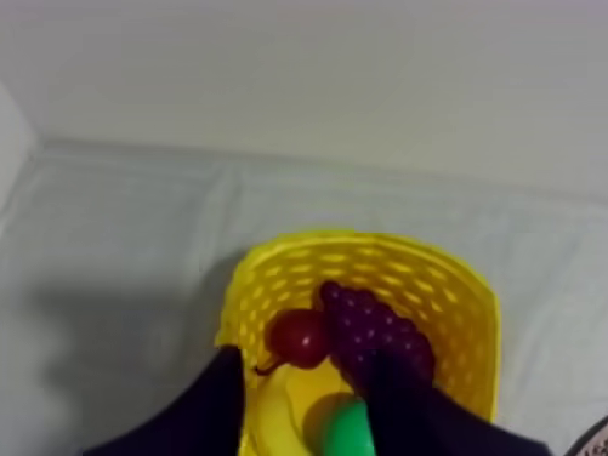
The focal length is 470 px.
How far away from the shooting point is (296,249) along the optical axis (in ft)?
1.167

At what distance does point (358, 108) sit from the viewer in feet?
1.442

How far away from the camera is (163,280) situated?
44.8 cm

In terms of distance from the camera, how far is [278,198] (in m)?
0.486

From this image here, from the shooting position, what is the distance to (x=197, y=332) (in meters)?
0.426

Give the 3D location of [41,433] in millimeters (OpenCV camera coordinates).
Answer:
(-258, 203, 378)

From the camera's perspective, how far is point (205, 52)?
39.8cm

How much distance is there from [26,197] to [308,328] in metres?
0.372

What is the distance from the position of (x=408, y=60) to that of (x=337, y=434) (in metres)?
0.318

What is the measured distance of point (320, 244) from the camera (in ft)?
1.183

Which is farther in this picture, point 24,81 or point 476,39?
point 24,81

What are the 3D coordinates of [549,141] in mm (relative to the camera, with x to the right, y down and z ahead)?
(255, -91, 436)

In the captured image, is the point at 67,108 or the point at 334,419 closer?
the point at 334,419

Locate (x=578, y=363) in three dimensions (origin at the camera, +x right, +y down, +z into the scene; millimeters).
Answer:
(285, 140, 412)

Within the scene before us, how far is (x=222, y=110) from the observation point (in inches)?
18.31

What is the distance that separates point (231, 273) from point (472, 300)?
0.747 feet

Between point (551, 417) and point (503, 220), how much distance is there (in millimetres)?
217

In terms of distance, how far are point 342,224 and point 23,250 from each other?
356 millimetres

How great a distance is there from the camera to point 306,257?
366 millimetres

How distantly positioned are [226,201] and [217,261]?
6.6cm

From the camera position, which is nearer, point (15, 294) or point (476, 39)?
point (476, 39)
